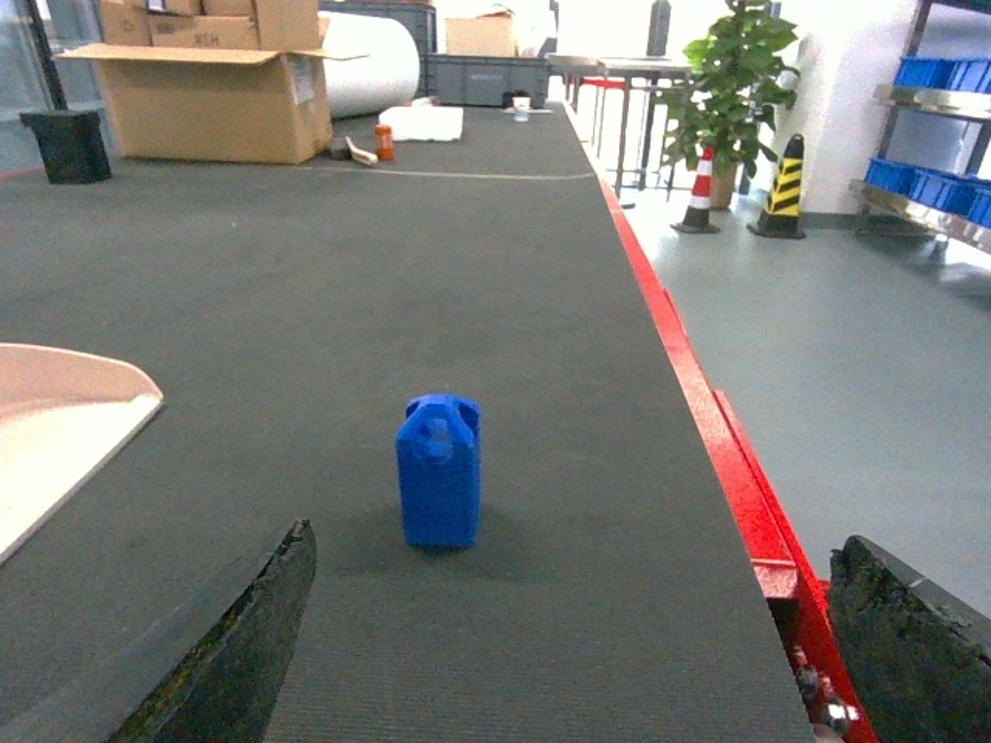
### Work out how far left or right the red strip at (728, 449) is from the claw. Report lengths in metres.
right: 0.165 metres

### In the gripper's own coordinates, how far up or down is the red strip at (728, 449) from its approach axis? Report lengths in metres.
down: 0.225 metres

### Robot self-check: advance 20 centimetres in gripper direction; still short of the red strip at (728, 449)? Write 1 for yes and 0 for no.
1

